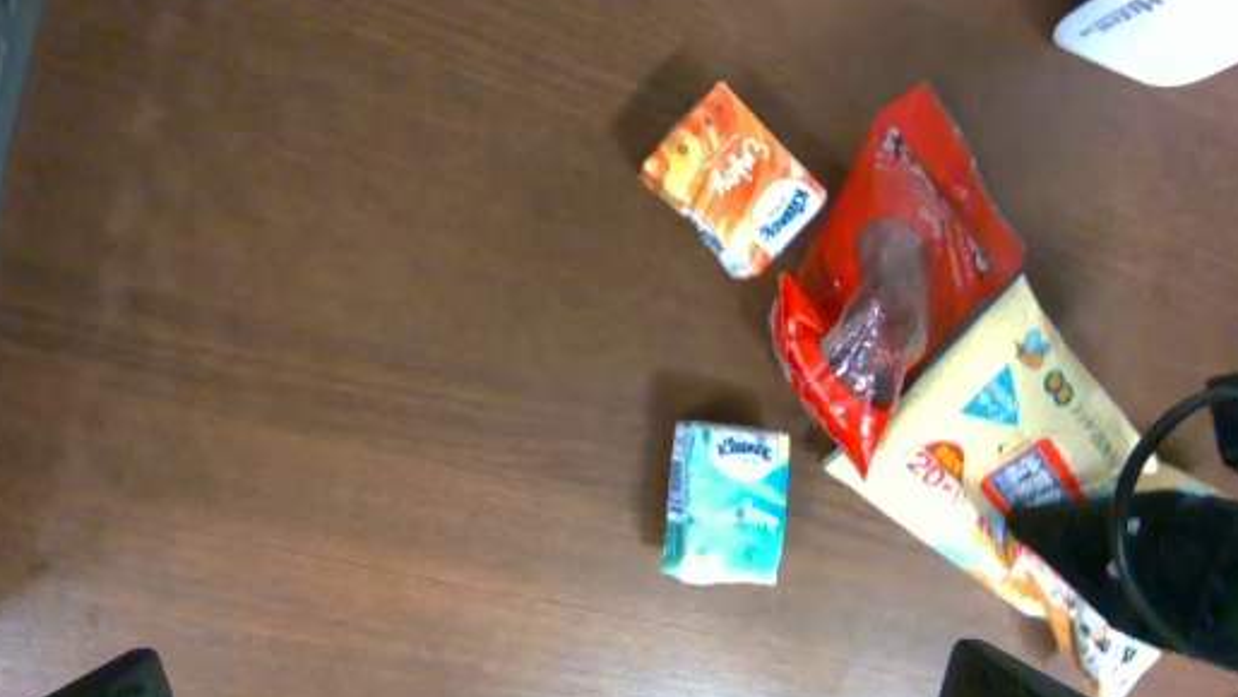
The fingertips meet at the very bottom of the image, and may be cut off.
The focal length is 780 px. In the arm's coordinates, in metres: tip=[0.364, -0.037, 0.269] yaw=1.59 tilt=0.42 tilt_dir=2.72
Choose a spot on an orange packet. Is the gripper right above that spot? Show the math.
Orange packet: at (722, 171)
Going straight down, the gripper lands at: (447, 436)
Error right in the image ≈ 0.121 m
Error up in the image ≈ 0.123 m
Image right, in the arm's axes = (cos(yaw), sin(yaw)) = (cos(1.59), sin(1.59)) = (-0.019, 1.000)
Image up, in the arm's axes = (-sin(yaw), cos(yaw)) = (-1.000, -0.019)
Move = error right × image right + error up × image up = 0.121 × (-0.019, 1.000) + 0.123 × (-1.000, -0.019) = (-0.125, 0.119) m
New position = tip + move = (0.364, -0.037) + (-0.125, 0.119) = (0.239, 0.082) m
Distance to move = √((-0.125)² + 0.119²) = 0.173 m
Lined up (within 0.02 m)? 0.173 ≥ 0.02, so no
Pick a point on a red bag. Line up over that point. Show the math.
Red bag: at (914, 255)
Going straight down, the gripper lands at: (447, 436)
Error right in the image ≈ 0.219 m
Error up in the image ≈ 0.089 m
Image right, in the arm's axes = (cos(yaw), sin(yaw)) = (cos(1.59), sin(1.59)) = (-0.019, 1.000)
Image up, in the arm's axes = (-sin(yaw), cos(yaw)) = (-1.000, -0.019)
Move = error right × image right + error up × image up = 0.219 × (-0.019, 1.000) + 0.089 × (-1.000, -0.019) = (-0.093, 0.217) m
New position = tip + move = (0.364, -0.037) + (-0.093, 0.217) = (0.271, 0.180) m
Distance to move = √((-0.093)² + 0.217²) = 0.236 m
Lined up before moving (within 0.02 m)? 0.236 ≥ 0.02, so no
